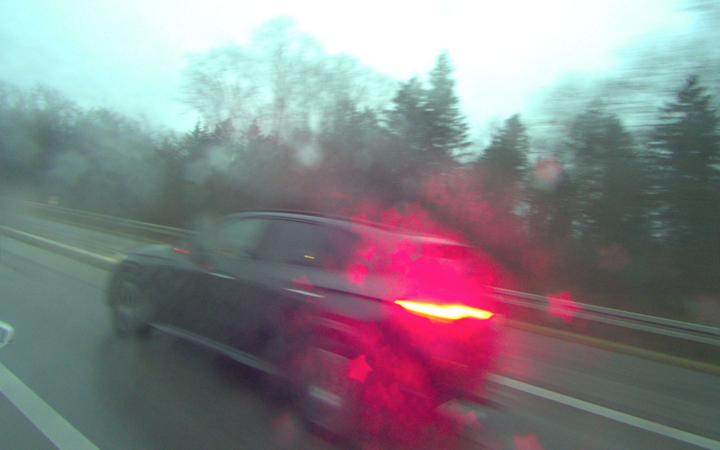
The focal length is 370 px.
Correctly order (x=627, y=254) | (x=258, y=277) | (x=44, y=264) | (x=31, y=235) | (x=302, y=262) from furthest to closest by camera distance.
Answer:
(x=627, y=254)
(x=31, y=235)
(x=44, y=264)
(x=302, y=262)
(x=258, y=277)

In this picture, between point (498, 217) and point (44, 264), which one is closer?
point (44, 264)

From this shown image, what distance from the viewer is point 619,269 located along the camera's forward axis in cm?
2515

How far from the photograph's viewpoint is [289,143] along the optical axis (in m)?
19.8

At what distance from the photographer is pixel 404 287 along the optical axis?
2.47 metres

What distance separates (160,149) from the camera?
29445 mm

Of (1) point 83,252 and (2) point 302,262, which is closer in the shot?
(2) point 302,262

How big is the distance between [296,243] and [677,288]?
1537cm

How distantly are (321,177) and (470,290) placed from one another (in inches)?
1399

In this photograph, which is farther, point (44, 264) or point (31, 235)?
point (31, 235)

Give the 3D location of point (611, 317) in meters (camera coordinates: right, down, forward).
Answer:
(5.13, 1.64, 7.62)

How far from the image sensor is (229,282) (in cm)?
327

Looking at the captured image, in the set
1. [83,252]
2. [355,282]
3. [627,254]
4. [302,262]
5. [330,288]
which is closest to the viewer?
[355,282]

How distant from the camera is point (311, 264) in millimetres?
3396

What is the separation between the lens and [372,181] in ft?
217

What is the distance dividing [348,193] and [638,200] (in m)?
32.4

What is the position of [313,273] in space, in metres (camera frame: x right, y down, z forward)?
(-0.42, 0.32, 3.21)

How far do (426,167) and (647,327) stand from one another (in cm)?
3789

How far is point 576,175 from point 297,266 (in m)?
31.7

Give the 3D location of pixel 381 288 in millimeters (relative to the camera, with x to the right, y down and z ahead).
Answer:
(136, 357, 2587)

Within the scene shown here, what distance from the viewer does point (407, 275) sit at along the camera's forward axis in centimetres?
259

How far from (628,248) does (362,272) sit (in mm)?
28627

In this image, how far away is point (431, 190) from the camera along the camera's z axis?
3581cm
